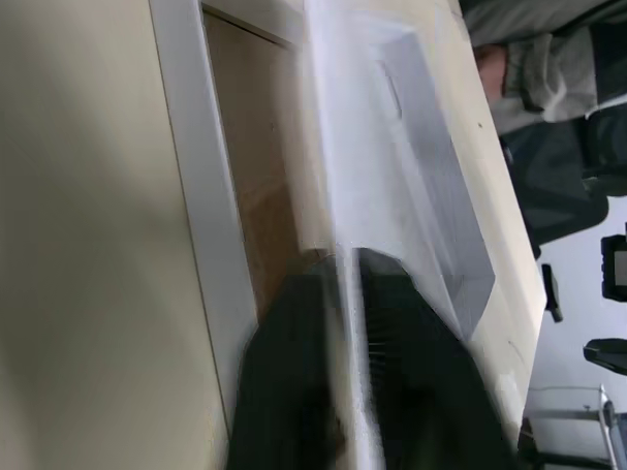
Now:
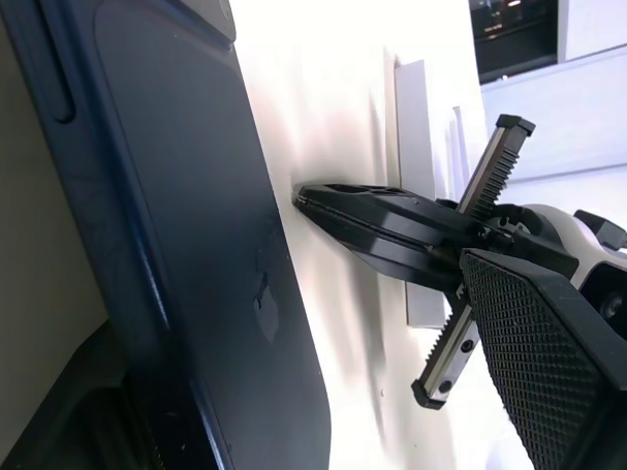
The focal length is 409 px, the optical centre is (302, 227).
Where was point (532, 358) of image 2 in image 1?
on the gripper
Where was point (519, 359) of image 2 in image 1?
on the gripper
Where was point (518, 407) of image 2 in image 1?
on the gripper
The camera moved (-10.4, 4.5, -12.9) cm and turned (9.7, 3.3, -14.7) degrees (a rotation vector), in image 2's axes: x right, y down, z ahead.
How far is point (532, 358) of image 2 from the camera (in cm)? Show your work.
Same point in image 1: it moves with the camera, so can't triangulate
Estimated depth ≈ 7.0 cm
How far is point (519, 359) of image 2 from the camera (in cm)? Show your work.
Same point in image 1: it moves with the camera, so can't triangulate
Estimated depth ≈ 7.5 cm
